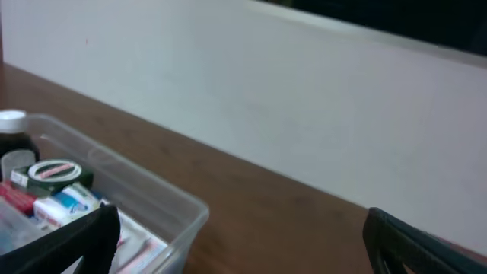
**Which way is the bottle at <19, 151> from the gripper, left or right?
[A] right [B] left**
B

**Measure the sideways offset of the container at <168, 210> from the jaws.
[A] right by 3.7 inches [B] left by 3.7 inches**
B

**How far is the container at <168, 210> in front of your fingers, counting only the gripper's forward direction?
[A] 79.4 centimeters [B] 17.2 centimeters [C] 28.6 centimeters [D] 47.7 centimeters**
B

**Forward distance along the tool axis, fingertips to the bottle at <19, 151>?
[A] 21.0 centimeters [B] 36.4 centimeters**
A

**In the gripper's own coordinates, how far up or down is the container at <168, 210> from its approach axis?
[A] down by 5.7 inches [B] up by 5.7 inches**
A

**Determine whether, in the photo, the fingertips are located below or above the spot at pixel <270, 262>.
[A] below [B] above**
B

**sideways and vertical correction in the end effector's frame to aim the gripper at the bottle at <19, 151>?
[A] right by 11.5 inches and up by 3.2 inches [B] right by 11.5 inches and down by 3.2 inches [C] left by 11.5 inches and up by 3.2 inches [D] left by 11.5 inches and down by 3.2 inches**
D

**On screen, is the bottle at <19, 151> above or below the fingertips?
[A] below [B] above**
B

